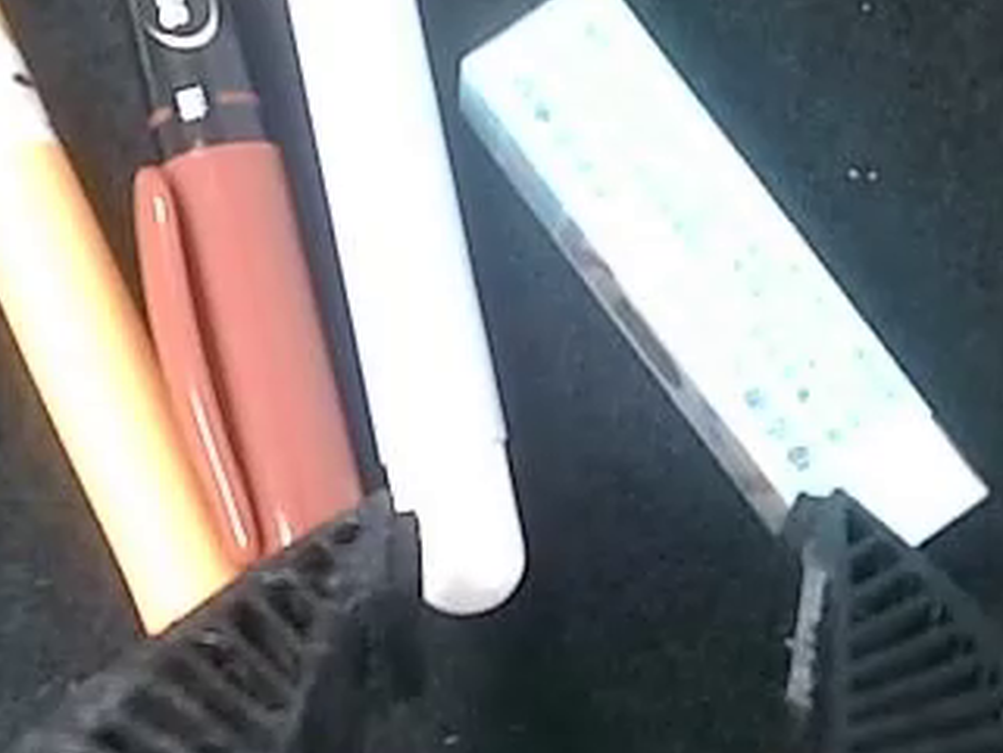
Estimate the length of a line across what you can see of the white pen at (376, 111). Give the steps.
True size ≈ 1.3 cm
Endpoints: (311, 125), (437, 99)
Size in pixels = √((437 − 311)² + (125 − 99)²) = 129 px
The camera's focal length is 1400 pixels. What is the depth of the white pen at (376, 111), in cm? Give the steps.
Distance from the camera = focal length × true size / size in pixels = 1400 × 1.3 / 129 = 14.1 cm
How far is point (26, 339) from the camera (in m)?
0.14
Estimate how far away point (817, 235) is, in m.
0.16
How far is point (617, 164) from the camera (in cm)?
14.4
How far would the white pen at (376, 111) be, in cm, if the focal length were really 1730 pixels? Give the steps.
Distance from the camera = focal length × true size / size in pixels = 1730 × 1.3 / 129 = 17.4 cm
